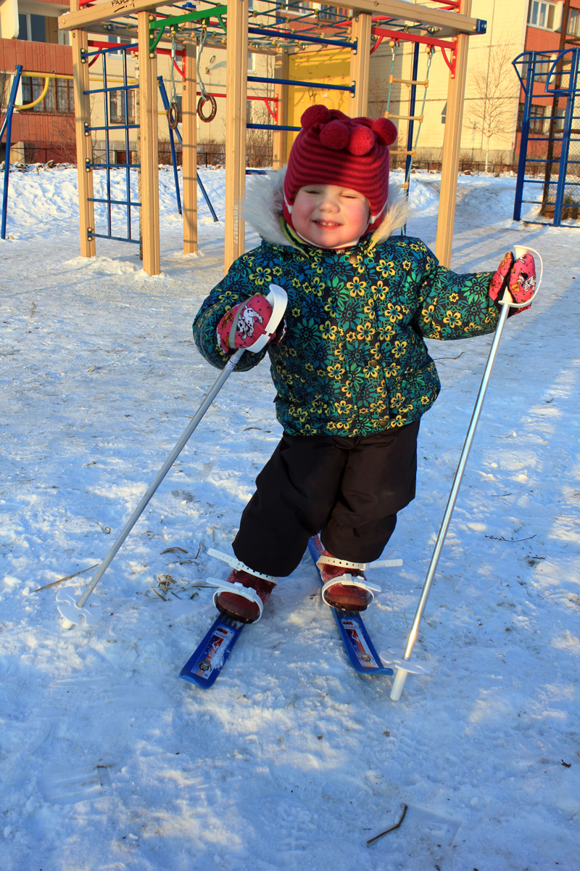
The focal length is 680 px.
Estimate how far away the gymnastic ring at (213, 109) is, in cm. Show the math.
Opposite edges: (206, 92), (206, 122)
True size: about 31.5 cm
Size in the image = 122 - 92 = 30 px
Distance = focal length * true size / size in the image = 680 * 31.5 / 30 = 714.0 cm
